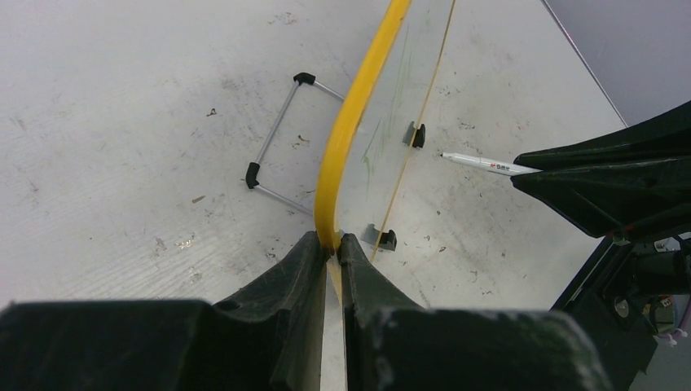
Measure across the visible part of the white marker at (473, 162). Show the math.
Real size ≈ 6.9 cm
Endpoints: (441, 156), (528, 173)
Size in pixels = √((528 - 441)² + (173 - 156)²) = 89 px
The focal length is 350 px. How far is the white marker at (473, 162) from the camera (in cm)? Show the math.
Depth = focal length × real size / size in pixels = 350 × 6.9 / 89 = 27.1 cm
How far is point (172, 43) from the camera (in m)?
0.362
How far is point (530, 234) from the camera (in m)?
0.488
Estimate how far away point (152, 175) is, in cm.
32.2
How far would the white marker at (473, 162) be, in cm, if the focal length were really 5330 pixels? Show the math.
Depth = focal length × real size / size in pixels = 5330 × 6.9 / 89 = 413.2 cm
